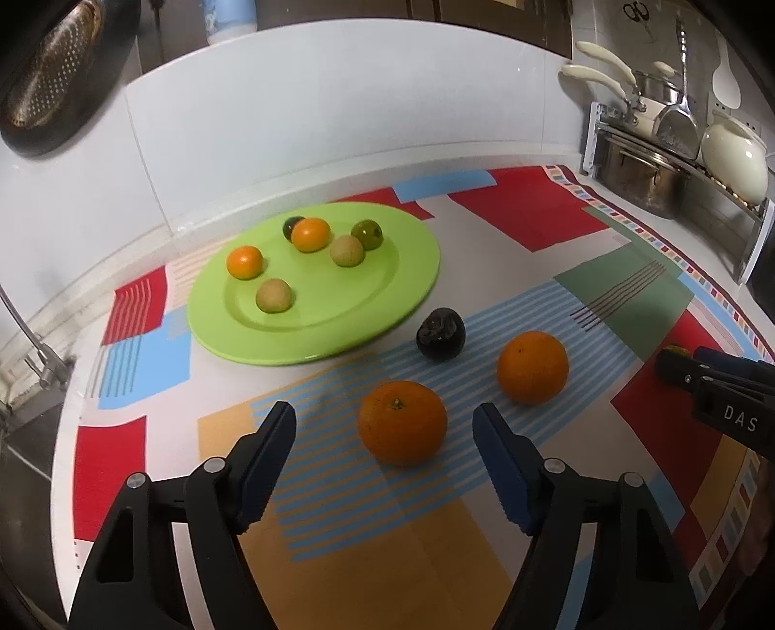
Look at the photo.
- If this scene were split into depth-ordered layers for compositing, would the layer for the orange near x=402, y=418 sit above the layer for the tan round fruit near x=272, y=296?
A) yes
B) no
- A)
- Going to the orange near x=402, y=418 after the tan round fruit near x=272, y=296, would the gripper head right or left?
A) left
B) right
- B)
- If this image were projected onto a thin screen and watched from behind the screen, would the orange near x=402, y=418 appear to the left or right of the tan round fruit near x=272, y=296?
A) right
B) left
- B)
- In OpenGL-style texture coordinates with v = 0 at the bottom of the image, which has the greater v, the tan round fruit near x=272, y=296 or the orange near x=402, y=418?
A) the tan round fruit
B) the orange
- A)
